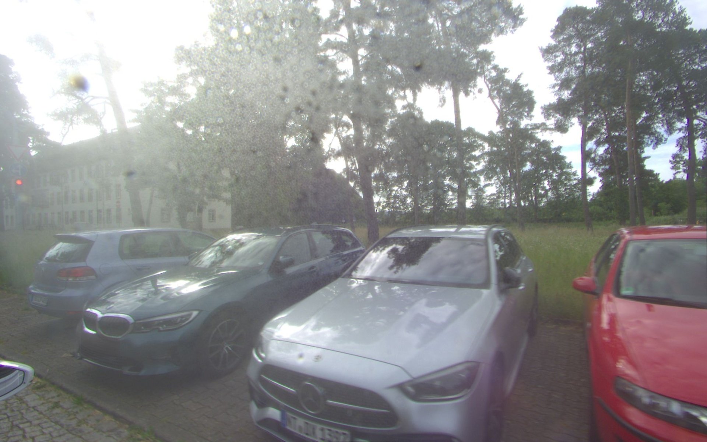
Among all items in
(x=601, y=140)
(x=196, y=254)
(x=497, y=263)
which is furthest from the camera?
(x=601, y=140)

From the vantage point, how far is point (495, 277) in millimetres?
3161

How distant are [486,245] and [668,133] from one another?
4128 centimetres

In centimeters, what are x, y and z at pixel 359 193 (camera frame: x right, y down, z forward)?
(19, -106, 1181)

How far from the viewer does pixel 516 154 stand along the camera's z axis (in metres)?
46.4

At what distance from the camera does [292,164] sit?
23.2m

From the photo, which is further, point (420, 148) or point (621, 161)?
point (621, 161)

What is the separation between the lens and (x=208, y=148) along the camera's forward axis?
2453 centimetres

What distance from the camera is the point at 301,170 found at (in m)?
23.3

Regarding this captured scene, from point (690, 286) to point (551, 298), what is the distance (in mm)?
1927

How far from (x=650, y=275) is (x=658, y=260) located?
0.52 feet

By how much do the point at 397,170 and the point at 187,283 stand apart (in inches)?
2118

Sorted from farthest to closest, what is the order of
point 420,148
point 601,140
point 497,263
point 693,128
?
point 601,140
point 693,128
point 420,148
point 497,263

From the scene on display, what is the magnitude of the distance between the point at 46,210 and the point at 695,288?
90.9 metres

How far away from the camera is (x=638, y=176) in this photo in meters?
35.5

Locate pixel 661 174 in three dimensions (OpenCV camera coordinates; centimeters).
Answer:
(3468, -580, 4079)

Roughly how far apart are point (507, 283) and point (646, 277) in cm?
158

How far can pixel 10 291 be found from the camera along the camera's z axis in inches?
311

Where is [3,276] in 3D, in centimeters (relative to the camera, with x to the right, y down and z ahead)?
(-852, 113, 880)

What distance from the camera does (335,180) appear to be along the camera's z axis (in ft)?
32.7

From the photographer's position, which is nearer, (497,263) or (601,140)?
(497,263)

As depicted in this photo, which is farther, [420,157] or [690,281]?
[420,157]

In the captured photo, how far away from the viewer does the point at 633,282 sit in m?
3.46
